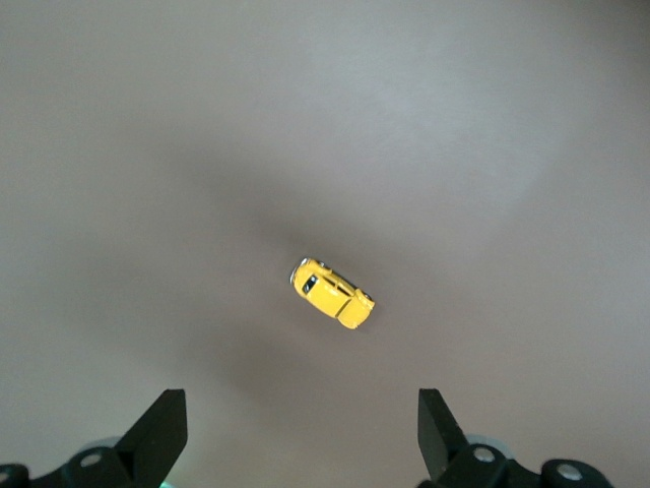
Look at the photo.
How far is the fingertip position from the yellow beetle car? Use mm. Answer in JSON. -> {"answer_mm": 307}
